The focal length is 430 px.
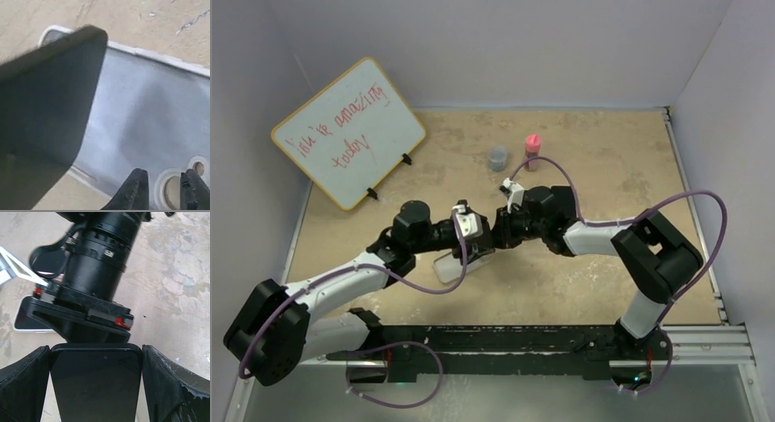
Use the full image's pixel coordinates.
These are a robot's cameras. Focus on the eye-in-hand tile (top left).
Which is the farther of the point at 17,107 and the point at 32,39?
the point at 32,39

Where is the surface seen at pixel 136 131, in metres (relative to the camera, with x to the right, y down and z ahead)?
(0.017, 0.014, 0.219)

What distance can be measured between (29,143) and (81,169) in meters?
0.12

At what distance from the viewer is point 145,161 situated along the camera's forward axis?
0.702ft

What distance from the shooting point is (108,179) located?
23.4cm

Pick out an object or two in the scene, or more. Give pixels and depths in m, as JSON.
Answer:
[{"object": "phone case", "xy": [181, 107], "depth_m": 0.198}]

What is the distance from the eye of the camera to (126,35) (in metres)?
0.23

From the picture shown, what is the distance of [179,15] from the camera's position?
0.20m

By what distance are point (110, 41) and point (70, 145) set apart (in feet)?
0.26

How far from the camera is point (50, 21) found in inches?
10.99

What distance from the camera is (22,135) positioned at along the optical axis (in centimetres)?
13.2

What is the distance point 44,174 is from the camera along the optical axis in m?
0.16

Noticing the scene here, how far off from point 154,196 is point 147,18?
0.290 ft

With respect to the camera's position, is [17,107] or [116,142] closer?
[17,107]

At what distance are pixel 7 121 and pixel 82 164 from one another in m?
0.13

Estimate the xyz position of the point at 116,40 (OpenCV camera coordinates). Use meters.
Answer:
(0.007, -0.034, 0.234)

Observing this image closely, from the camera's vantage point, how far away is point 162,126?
206mm
